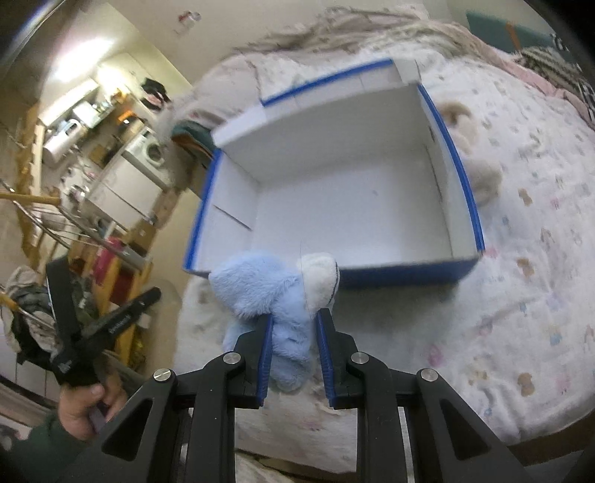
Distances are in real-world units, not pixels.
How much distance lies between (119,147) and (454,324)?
3438 mm

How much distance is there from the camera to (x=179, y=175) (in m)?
0.740

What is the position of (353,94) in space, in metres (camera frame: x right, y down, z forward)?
(0.076, -0.214, 0.236)

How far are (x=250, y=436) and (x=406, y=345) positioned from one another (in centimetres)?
24.0

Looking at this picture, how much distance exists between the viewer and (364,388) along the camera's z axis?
0.208 ft

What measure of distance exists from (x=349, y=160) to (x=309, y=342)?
1.070 feet

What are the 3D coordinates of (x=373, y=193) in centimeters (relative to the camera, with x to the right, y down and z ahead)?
(11.5, -9.6, 31.7)

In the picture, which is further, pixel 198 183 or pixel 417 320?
pixel 198 183

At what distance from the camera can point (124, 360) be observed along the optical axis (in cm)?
106.8

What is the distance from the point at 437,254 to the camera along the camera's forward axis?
0.812 feet

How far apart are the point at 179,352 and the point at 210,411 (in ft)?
1.295

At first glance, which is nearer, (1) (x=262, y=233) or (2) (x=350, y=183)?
(2) (x=350, y=183)

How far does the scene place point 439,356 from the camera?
196mm

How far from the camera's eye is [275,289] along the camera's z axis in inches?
4.85

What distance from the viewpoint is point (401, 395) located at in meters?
0.062

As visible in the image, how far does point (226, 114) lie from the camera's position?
1.951ft

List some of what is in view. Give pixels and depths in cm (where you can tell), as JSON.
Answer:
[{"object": "blue plush toy", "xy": [275, 297], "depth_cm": 12.3}, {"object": "bed", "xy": [521, 260]}, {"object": "open blue box", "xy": [409, 273]}]
